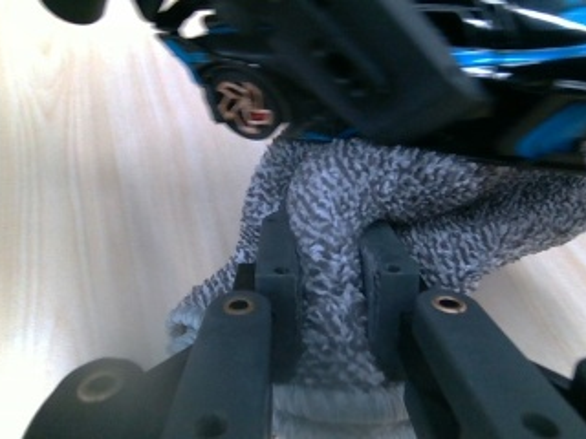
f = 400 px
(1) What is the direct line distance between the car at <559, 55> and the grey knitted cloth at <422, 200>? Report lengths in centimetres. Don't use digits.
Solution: four centimetres
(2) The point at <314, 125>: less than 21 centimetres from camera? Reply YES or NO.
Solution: YES
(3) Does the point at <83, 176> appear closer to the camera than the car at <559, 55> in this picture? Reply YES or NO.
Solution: NO
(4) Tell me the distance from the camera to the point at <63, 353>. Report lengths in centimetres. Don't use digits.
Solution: seventeen centimetres
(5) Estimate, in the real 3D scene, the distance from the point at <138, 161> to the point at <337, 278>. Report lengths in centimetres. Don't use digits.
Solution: eighteen centimetres
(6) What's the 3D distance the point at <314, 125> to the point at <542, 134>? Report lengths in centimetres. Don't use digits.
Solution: five centimetres
